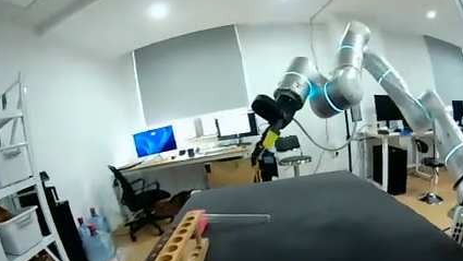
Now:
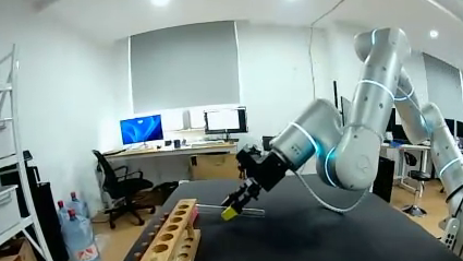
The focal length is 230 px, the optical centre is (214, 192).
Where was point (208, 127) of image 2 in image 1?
[220, 133]
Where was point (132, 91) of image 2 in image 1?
[142, 104]
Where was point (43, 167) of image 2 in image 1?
[60, 186]
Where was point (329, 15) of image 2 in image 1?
[327, 9]
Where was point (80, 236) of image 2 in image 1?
[101, 250]
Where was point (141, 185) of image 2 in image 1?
[158, 195]
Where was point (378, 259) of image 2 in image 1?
[381, 255]
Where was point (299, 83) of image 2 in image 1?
hidden
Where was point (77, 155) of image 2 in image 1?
[94, 172]
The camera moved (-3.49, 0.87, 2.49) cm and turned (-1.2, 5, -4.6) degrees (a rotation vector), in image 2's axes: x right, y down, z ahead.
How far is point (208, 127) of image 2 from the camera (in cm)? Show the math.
Same point in image 1: (220, 133)
Lens distortion: small
Corrected for the turn = (220, 133) rotated by (1.2, -5, 4.6) degrees = (205, 128)
Parallax in x = 205 - 208 = -3 px, too small to triangulate
Depth ≈ 276.9 cm
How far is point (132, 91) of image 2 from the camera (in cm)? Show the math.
Same point in image 1: (142, 104)
Lens distortion: too large to triangulate
Depth ≈ 289.2 cm
